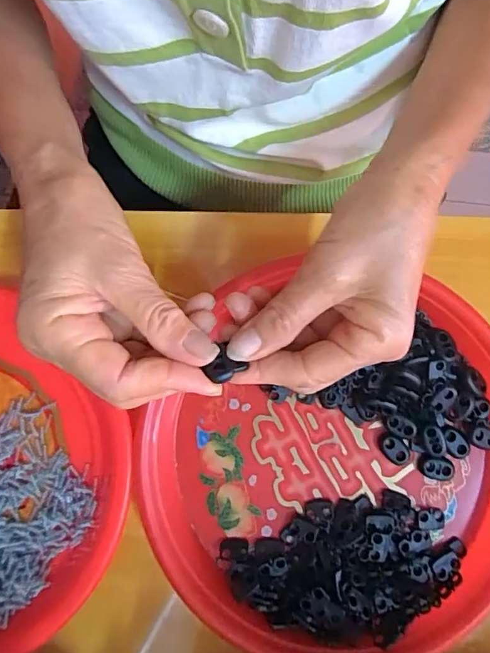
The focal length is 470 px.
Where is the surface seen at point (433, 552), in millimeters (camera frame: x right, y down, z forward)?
(119, 140, 291)

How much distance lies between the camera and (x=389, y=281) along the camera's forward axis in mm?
200

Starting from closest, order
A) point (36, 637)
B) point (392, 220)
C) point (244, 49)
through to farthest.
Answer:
point (392, 220)
point (244, 49)
point (36, 637)

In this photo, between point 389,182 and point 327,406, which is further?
point 327,406

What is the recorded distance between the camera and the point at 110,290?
21.6cm

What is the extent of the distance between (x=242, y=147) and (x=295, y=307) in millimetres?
157

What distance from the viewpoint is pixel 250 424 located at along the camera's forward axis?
0.32 metres

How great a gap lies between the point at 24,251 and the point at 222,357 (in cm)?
10.3

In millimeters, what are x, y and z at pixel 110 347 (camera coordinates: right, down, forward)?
(-58, 8, 212)

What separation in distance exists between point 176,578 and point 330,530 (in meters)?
0.10

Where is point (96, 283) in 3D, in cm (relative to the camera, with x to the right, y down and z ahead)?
(-6.5, -2.0, 21.4)

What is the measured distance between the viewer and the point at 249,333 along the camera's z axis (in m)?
0.22

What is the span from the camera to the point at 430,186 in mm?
204

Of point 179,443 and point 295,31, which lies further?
point 179,443

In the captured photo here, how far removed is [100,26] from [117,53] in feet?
0.06

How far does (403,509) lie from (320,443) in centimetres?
6.6

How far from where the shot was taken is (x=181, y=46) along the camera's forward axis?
24.6cm

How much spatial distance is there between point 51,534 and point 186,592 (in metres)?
0.10

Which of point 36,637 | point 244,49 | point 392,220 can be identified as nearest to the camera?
point 392,220

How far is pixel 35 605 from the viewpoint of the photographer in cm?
31.3

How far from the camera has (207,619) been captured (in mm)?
288

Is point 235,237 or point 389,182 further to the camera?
point 235,237

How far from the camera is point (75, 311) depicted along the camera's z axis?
20.9 centimetres
